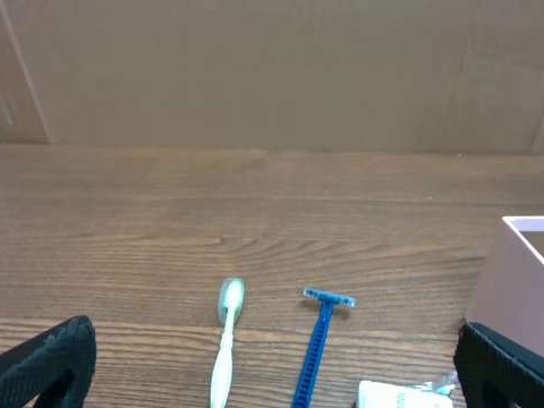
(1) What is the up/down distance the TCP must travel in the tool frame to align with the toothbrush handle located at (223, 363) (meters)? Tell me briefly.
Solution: 0.141 m down.
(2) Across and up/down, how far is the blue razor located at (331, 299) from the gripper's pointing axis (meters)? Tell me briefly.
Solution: Move 0.044 m right and 0.135 m down.
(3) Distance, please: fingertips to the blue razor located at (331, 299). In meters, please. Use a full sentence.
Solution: The fingertips are 0.224 m from the blue razor located at (331, 299).
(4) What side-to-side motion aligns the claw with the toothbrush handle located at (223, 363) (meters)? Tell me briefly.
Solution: Best guess: 0.038 m left.
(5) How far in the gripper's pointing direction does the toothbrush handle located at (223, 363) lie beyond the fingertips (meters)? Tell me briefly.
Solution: The toothbrush handle located at (223, 363): 0.112 m.
